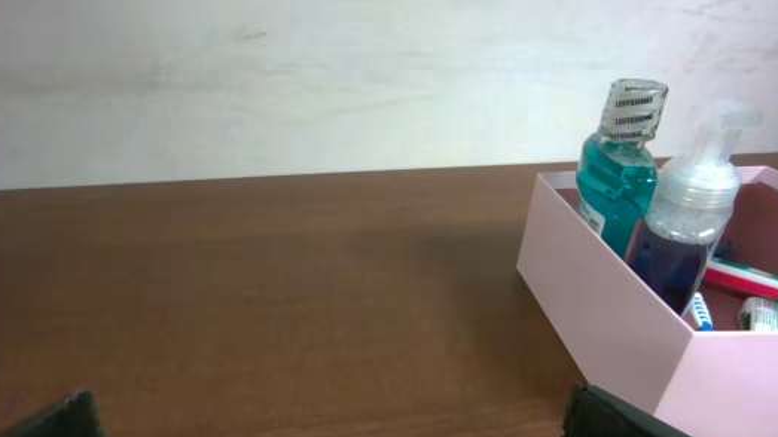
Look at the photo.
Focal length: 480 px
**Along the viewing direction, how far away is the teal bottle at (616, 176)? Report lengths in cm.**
30.1

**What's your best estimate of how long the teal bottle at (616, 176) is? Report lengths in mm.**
98

